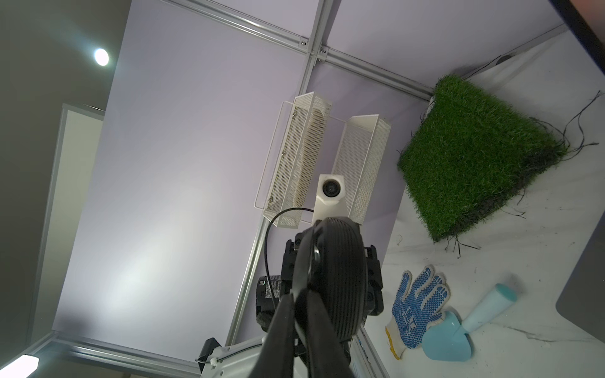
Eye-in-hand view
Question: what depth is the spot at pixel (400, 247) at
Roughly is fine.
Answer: About 0.61m

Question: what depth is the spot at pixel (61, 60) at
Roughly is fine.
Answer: About 1.36m

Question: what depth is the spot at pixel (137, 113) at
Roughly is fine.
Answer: About 0.64m

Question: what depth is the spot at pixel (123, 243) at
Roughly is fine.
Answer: About 0.67m

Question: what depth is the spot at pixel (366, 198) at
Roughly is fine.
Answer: About 0.56m

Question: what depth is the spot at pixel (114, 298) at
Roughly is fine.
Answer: About 0.68m

